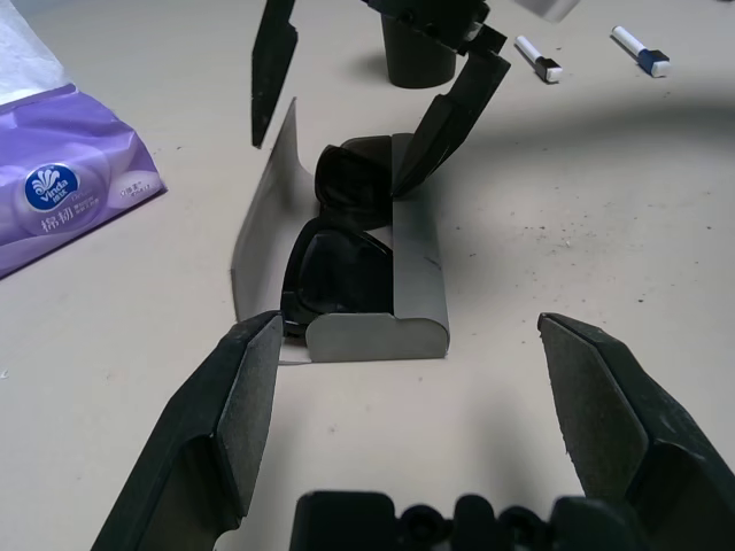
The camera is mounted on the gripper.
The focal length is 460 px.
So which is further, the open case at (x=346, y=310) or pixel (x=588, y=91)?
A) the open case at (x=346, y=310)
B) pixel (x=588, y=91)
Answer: B)
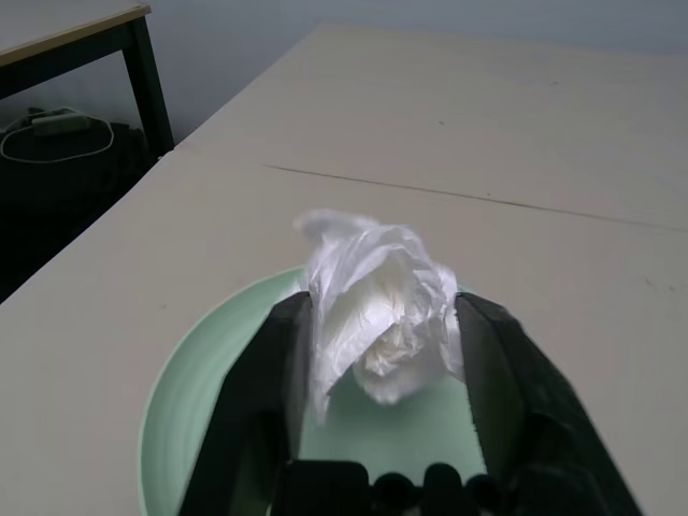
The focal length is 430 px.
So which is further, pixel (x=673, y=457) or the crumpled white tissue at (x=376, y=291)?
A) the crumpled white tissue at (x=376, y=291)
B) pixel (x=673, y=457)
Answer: B)
